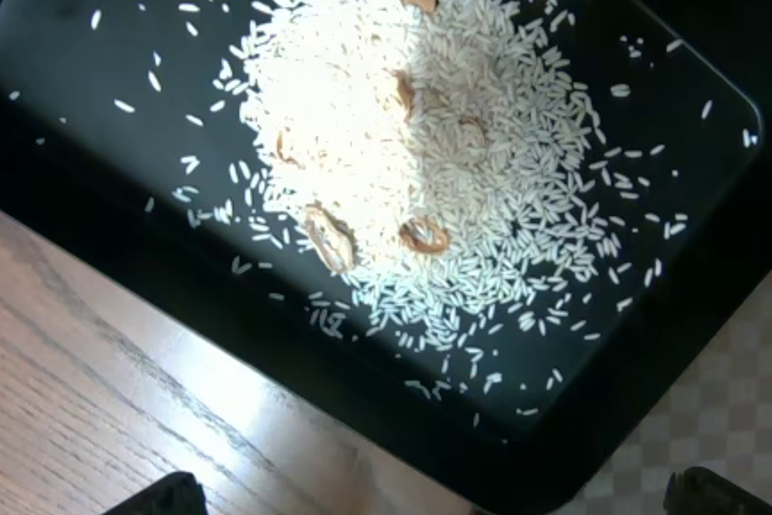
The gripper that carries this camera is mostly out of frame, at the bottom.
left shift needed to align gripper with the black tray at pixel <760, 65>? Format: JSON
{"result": false}

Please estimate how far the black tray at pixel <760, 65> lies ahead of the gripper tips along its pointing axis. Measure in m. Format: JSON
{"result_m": 0.141}

